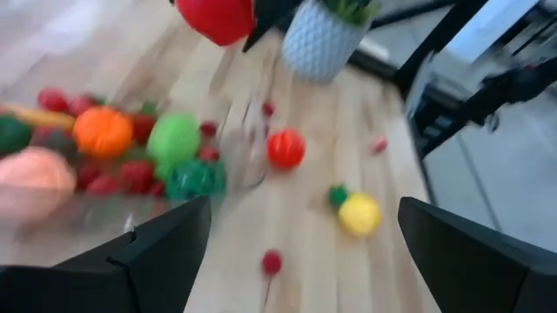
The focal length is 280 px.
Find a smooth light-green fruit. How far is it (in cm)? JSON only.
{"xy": [175, 138], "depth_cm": 29.3}
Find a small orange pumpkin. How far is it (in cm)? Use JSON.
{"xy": [103, 127], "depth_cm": 27.4}
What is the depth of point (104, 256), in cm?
6.0
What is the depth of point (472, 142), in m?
2.662
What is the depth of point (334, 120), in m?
0.507
